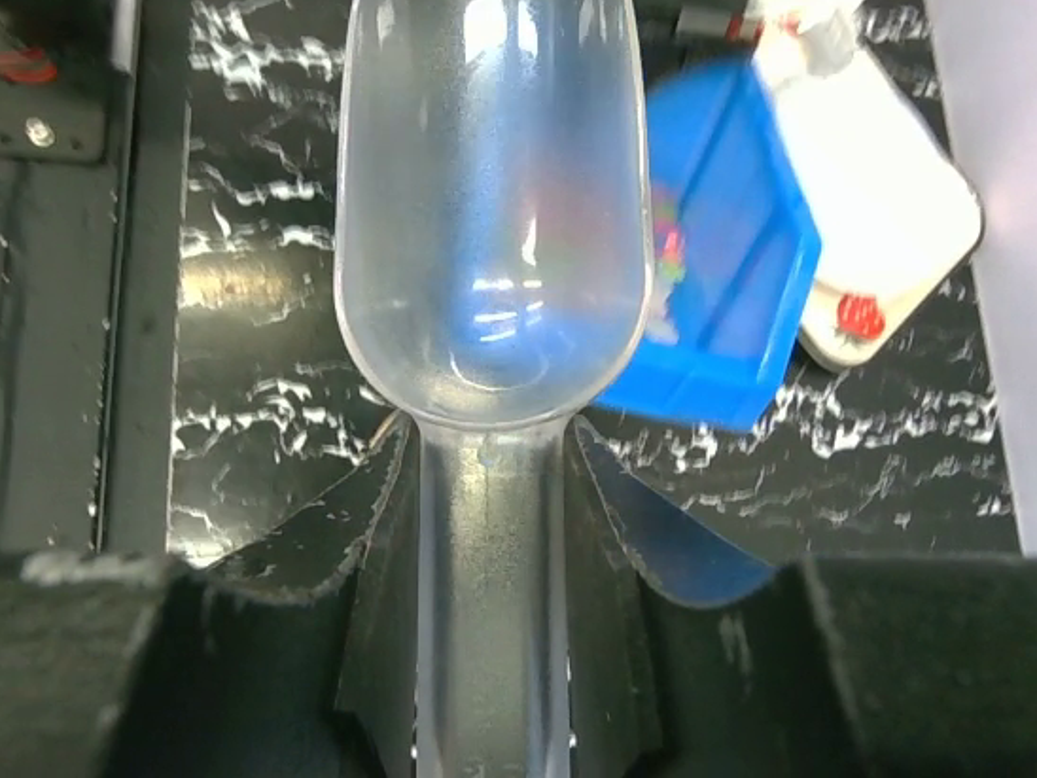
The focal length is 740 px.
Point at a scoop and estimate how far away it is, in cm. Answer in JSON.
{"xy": [492, 211], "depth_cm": 13.6}
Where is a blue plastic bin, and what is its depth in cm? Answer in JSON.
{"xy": [746, 220], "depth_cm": 38.4}
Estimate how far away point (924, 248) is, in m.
0.645
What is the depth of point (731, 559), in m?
0.076
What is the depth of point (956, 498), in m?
0.642
